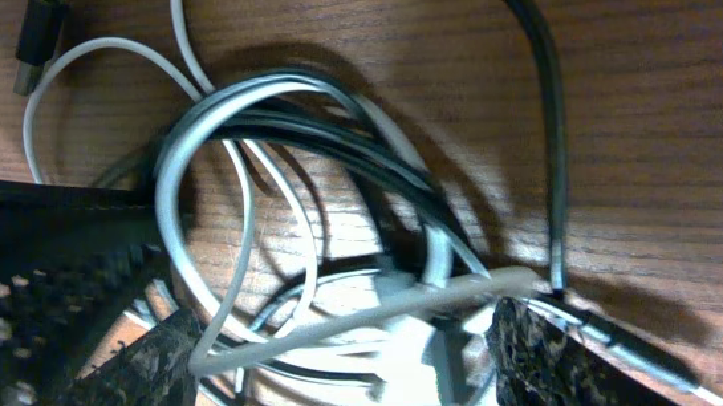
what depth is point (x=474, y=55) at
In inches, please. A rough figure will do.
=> 4 in
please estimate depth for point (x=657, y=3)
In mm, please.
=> 95 mm
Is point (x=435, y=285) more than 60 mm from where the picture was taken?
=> Yes
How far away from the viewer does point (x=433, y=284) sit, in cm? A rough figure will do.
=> 12 cm
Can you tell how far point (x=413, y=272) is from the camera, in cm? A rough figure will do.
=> 13 cm
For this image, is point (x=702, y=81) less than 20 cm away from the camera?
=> Yes
